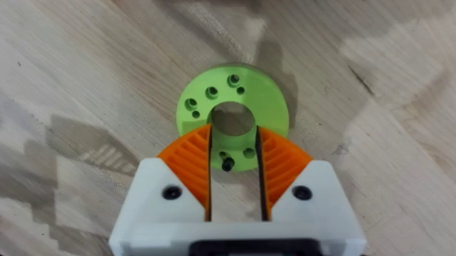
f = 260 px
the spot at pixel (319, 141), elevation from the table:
0.0 inches
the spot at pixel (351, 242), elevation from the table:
5.4 inches
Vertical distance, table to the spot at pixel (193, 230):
5.5 inches
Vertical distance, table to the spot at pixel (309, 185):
4.3 inches
